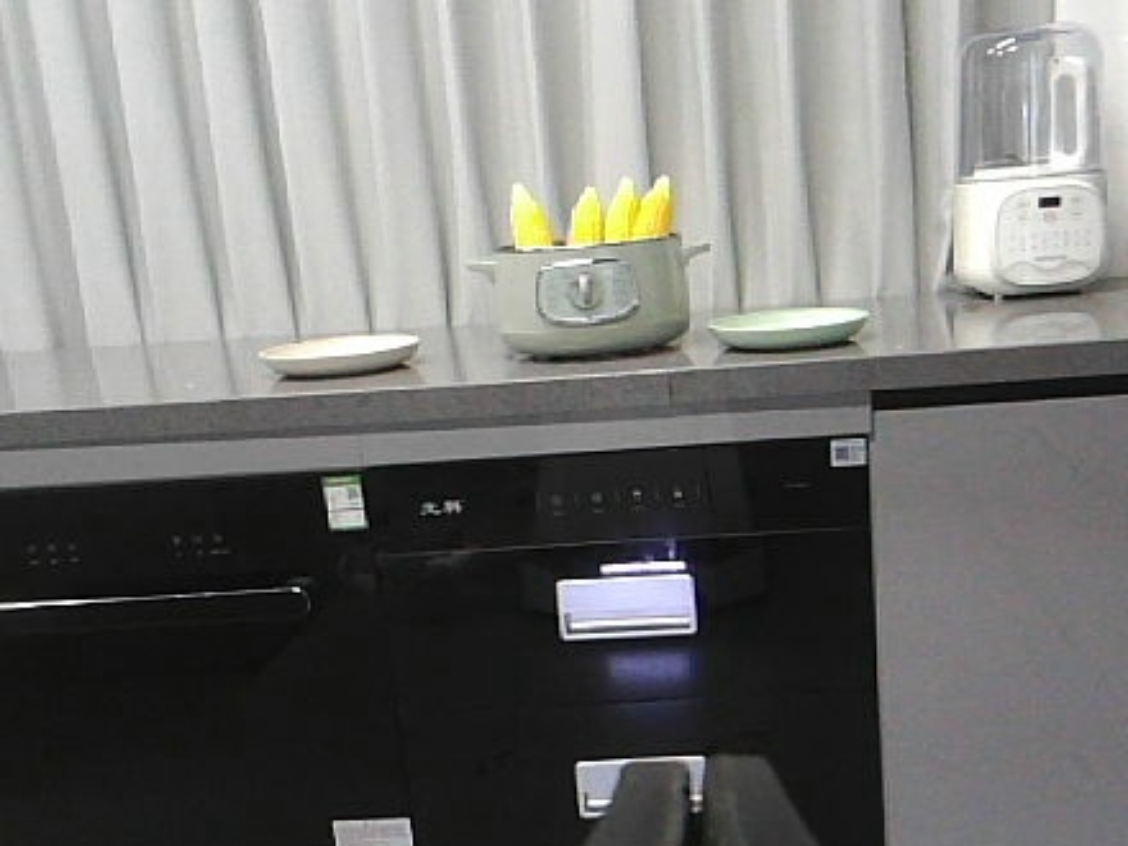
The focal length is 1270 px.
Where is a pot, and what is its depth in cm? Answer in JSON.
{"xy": [570, 298], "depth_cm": 148.1}
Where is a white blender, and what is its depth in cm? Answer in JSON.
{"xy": [1031, 190], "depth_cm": 175.1}
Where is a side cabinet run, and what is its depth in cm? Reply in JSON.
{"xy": [1083, 549], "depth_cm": 146.3}
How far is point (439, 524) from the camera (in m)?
1.488
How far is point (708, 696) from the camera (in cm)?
153.9
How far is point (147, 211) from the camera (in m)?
2.013
